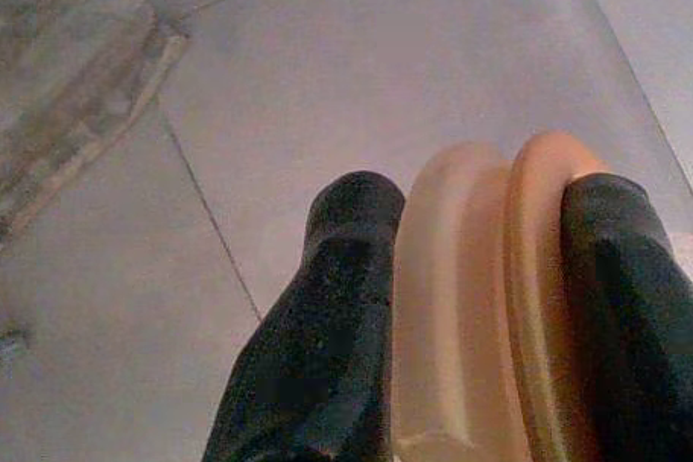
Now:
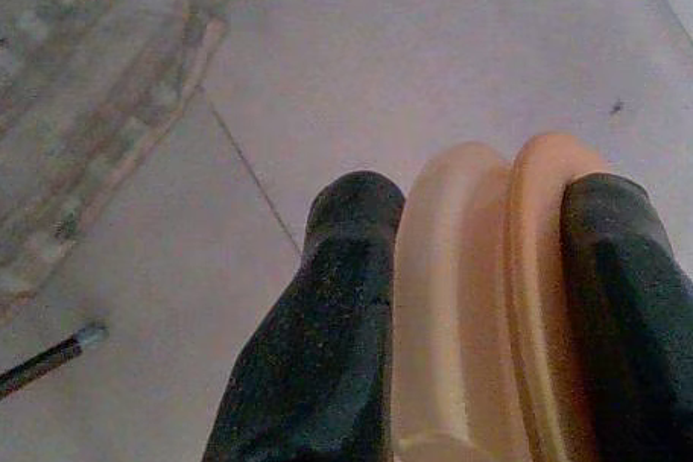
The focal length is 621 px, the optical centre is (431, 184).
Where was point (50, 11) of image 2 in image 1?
[6, 4]
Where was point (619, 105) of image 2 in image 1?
hidden
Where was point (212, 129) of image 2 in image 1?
[163, 143]
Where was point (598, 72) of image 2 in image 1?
[557, 126]
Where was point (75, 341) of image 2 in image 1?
out of view
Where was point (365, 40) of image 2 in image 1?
[330, 69]
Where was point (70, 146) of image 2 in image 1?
[12, 146]
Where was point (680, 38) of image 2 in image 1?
[639, 102]
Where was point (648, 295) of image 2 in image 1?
on the gripper
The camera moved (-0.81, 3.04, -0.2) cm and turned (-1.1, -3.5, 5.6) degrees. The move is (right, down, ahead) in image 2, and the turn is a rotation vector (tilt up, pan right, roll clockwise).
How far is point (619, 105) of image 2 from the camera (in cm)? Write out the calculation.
In image 1: hidden, so can't triangulate
Estimated depth ≈ 66.4 cm
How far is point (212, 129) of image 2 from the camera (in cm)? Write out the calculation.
In image 1: (163, 143)
Lens distortion: small
With the camera's turn undone = (163, 143) rotated by (1.1, 3.5, -5.6) degrees = (203, 156)
Parallax in y = 156 − 129 = 27 px
Pixels from centre = 156 − 184 = -28 px
Depth = (focal length × move down − pixels from centre × move ahead) / parallax = (621 × 3.04 − (-28) × (-0.2)) / 27 = (1887.84 − 5.6) / 27 = 1882.24 / 27 = 69.7 cm
